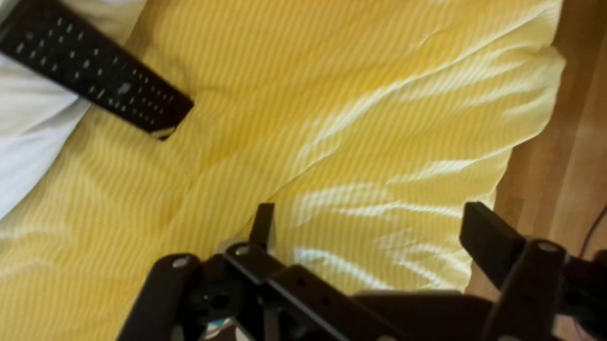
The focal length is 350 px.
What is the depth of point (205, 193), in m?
0.302
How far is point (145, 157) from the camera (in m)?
0.373
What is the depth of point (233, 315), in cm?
11.6
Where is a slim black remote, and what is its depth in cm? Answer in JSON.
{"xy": [49, 39], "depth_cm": 26.0}
